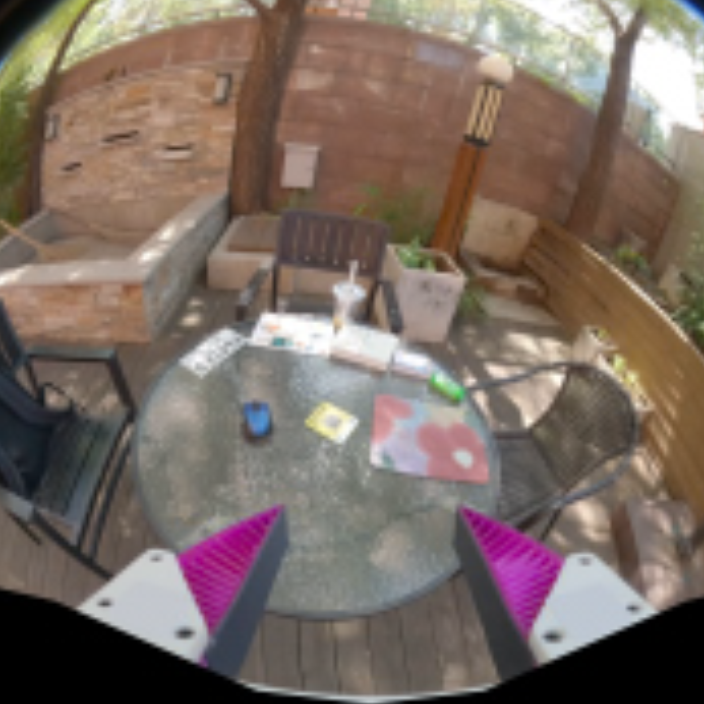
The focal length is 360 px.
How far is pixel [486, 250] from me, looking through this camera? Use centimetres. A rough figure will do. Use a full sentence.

Relative to the camera, pixel [486, 250] sits at a depth of 365cm.

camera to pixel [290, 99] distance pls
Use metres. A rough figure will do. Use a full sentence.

From the viewpoint of this photo, pixel [290, 99] is 2.74m away.

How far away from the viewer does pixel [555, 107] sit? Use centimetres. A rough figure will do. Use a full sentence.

Pixel [555, 107] sits 269cm from the camera.

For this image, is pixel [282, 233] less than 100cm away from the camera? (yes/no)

no

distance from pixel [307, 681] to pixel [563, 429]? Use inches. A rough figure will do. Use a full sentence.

The actual distance between pixel [307, 681] and pixel [563, 429] is close to 50in.

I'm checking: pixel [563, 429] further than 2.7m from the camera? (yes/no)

no

